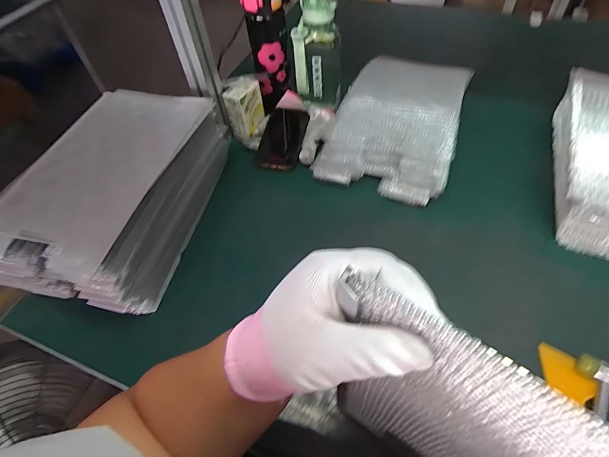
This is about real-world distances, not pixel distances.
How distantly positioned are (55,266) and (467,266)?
55.7 centimetres

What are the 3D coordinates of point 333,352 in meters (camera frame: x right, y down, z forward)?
(0.015, 0.062, 0.177)

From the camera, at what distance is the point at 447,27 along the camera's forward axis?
2.878ft

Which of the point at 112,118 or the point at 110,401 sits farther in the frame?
the point at 112,118

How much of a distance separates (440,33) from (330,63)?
1.215 ft

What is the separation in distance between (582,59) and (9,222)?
48.25 inches

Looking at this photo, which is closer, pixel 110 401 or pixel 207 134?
pixel 110 401

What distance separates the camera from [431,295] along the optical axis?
19.0cm

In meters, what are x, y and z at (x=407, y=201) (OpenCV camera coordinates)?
(0.175, -0.046, 0.598)

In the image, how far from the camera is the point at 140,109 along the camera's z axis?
1.976 ft

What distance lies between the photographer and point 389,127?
61.4 cm

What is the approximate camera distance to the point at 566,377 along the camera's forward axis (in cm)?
43.1

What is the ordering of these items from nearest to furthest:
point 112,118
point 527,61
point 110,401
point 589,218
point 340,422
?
point 110,401, point 340,422, point 589,218, point 112,118, point 527,61

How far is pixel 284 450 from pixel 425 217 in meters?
0.393

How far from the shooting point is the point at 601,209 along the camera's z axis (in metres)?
0.487

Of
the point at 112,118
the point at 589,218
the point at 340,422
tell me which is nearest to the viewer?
the point at 340,422

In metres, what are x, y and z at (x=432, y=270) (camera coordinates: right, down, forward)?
(0.188, 0.061, 0.518)

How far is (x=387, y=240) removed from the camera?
0.558 metres

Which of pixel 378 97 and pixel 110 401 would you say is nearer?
pixel 110 401

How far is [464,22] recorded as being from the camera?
873 millimetres

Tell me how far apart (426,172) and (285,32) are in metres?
0.381

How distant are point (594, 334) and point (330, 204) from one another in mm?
418

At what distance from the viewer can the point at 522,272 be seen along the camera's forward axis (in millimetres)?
527
